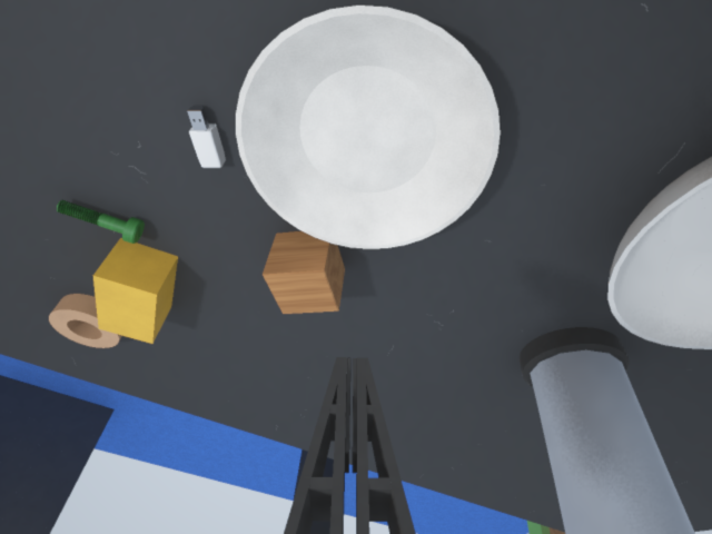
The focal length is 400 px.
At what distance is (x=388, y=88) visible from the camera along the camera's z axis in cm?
21.6

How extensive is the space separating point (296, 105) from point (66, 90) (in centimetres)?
13.8

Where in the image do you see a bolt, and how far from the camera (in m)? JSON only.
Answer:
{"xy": [105, 220], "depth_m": 0.293}

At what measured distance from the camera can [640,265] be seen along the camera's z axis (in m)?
0.28

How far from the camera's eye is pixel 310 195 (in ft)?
0.86

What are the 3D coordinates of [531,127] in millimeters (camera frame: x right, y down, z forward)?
(99, -79, 229)

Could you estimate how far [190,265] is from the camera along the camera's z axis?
1.113 ft

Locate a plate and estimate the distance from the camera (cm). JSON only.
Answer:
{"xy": [367, 127], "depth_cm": 23.3}

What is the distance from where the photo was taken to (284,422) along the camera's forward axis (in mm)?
560

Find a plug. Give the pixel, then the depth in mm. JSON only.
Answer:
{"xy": [206, 138], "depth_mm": 240}

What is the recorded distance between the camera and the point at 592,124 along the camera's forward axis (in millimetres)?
225

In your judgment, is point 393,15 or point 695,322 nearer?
point 393,15

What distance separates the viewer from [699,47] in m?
0.19

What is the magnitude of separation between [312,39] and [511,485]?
2.382 feet

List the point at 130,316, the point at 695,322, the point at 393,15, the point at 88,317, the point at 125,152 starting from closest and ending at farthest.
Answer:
the point at 393,15, the point at 125,152, the point at 695,322, the point at 130,316, the point at 88,317

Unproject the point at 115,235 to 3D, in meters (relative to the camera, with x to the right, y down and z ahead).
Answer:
(-0.192, -0.025, 0.321)

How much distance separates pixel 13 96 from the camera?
0.24 meters

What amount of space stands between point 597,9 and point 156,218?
0.982 ft

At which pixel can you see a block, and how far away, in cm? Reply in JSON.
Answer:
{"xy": [304, 273], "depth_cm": 26.9}

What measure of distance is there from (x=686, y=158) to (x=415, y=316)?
0.22m

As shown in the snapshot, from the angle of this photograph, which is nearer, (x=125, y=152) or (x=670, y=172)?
(x=670, y=172)
